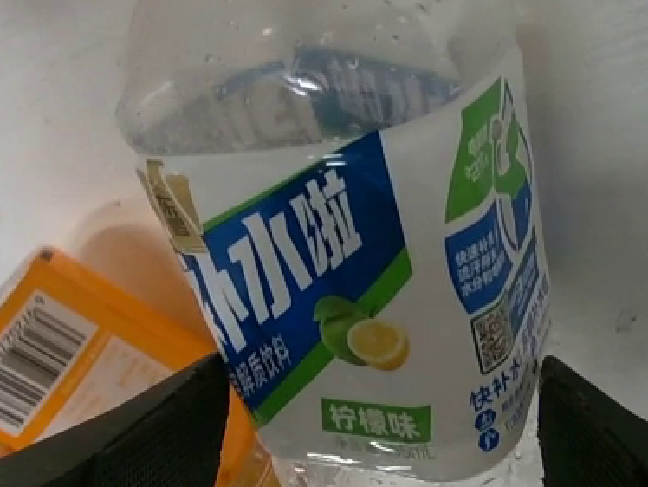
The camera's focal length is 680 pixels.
Input: For the log: distance between the spot at pixel <569, 104> and the spot at pixel <472, 236>?
Options: 0.10 meters | 0.05 meters
Output: 0.05 meters
Input: Tell me how far into the scene the spot at pixel <524, 286> sits, measured from the camera.
Options: 0.06 meters | 0.12 meters
Output: 0.12 meters
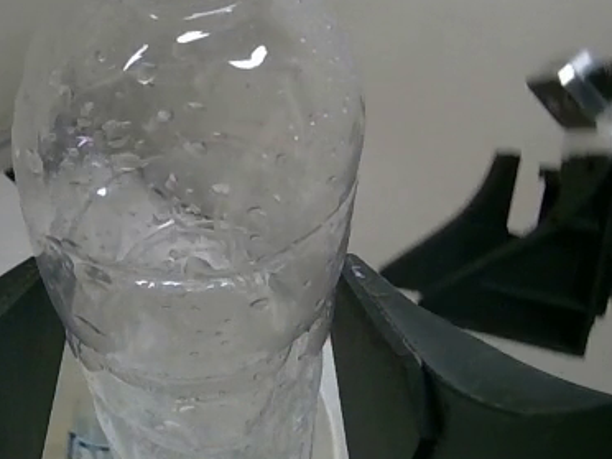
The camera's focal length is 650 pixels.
Input: For the log: distance between the spot at pixel <611, 153> and the spot at pixel <375, 232>?
Options: 1.65 meters | 0.40 meters | 0.81 meters | 3.34 meters
Output: 0.40 meters
Input: Tell me how far into the scene the spot at pixel <129, 443> sits, measured from the camera.
Options: 0.06 meters | 0.15 meters | 0.24 meters | 0.09 meters
Output: 0.15 meters
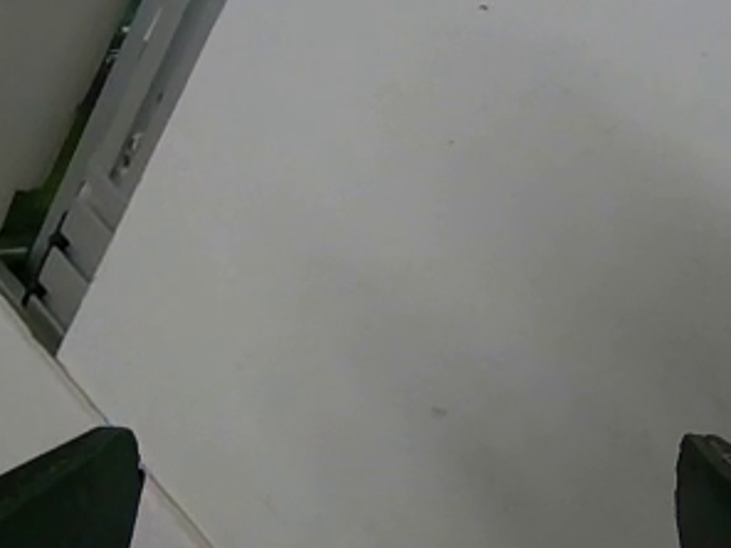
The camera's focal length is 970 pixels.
Input: For the log: distance between the spot at pixel <547, 255> and the spot at pixel <309, 250>?
Options: 0.04 meters | 0.09 meters | 0.03 meters | 0.06 meters
Output: 0.09 meters
Input: Tell me how far into the scene the spot at pixel <112, 8> sits, measured from the camera.
Options: 0.12 meters | 0.23 meters | 0.45 meters | 0.88 meters
Output: 0.45 meters
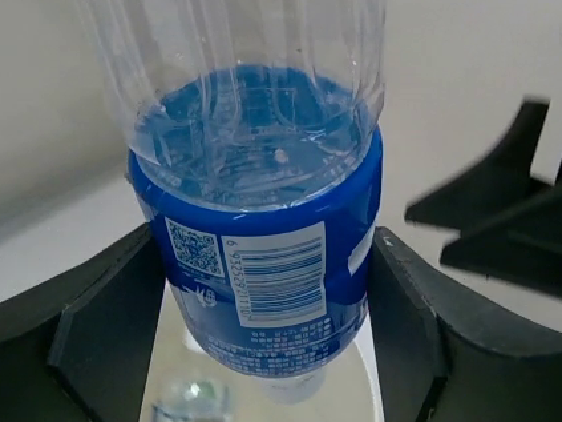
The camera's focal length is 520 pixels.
Input: For the log: distance between the spot at pixel <338, 250> and the spot at pixel <39, 361>?
Options: 0.06 meters | 0.11 meters
Output: 0.06 meters
Input: Tell me how far into the scene the spot at pixel <490, 175> sits, measured from the camera.
Options: 0.22 meters | 0.31 meters
Output: 0.31 meters
